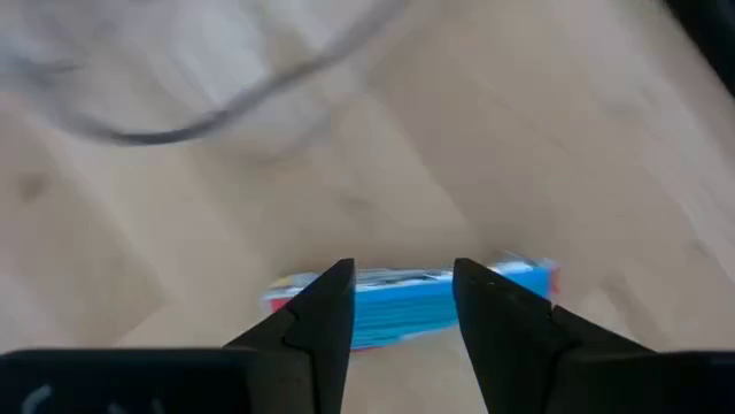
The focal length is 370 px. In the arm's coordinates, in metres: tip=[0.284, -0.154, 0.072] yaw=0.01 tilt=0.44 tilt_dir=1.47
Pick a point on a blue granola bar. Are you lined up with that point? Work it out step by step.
Blue granola bar: at (415, 301)
Spot straight below the gripper: (383, 259)
Gap right in the picture ~ 0.012 m
Gap up in the picture ~ -0.017 m
Picture right, in the arm's axes = (cos(yaw), sin(yaw)) = (cos(0.01), sin(0.01)) = (1.000, 0.010)
Picture up, in the arm's axes = (-sin(yaw), cos(yaw)) = (-0.010, 1.000)
Move = gap right * picture right + gap up * picture up = 0.012 * (1.000, 0.010) + (-0.017) * (-0.010, 1.000) = (0.012, -0.017) m
Goal = tip + move = (0.284, -0.154) + (0.012, -0.017) = (0.296, -0.171) m
Distance to move = sqrt(0.012**2 + (-0.017)**2) = 0.021 m
Lined up (within 0.02 m)? 0.021 >= 0.02, so no
